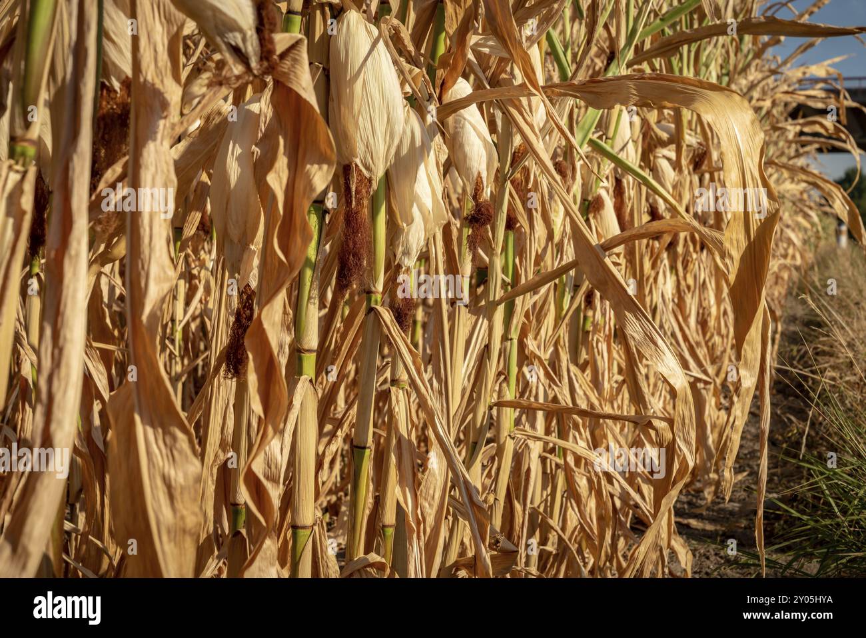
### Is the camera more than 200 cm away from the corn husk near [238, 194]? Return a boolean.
false

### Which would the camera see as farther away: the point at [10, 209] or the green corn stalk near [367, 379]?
the green corn stalk near [367, 379]

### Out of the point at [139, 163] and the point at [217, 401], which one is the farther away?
the point at [217, 401]

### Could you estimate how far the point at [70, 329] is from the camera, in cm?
approx. 87.7 cm

